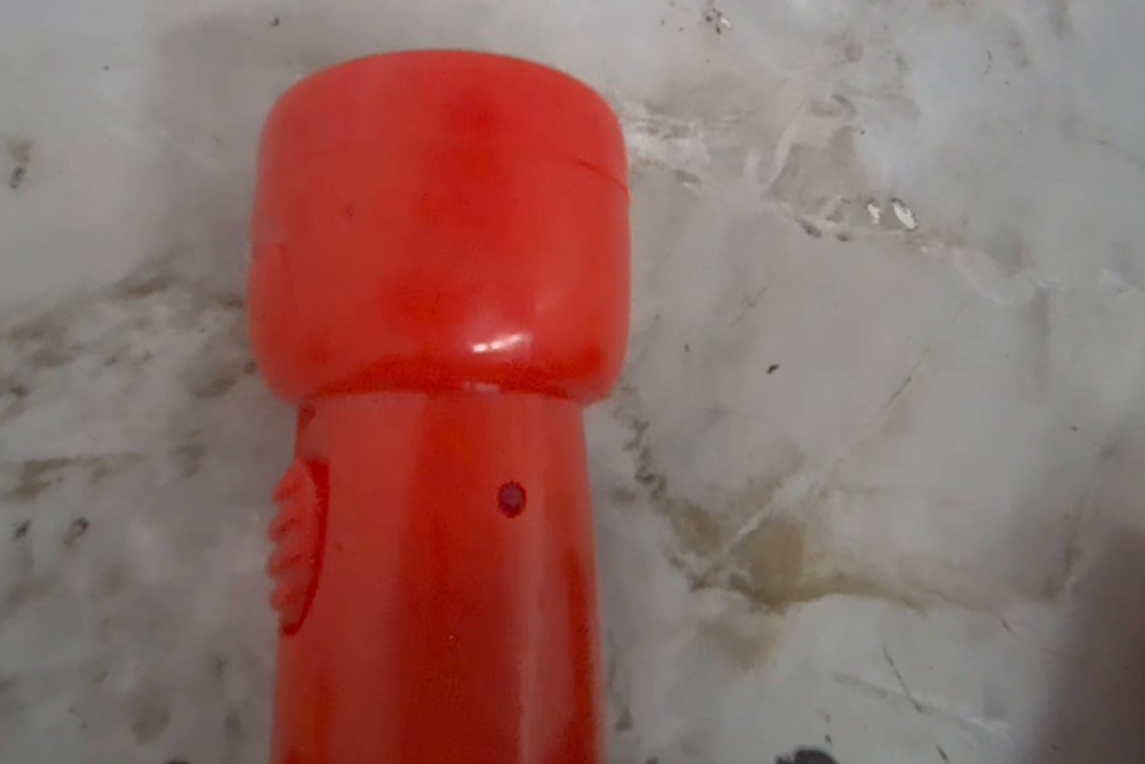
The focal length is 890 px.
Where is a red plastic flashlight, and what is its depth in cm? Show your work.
Position in the image: (435, 574)
Opposite edges: (271, 556), (594, 556)
Size in the image = 594 - 271 = 323 px
True size ≈ 3.4 cm
Distance from the camera = focal length × true size / size in the image = 890 × 3.4 / 323 = 9.4 cm
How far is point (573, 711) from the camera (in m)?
0.089
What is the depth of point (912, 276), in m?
0.153
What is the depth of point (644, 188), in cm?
14.4
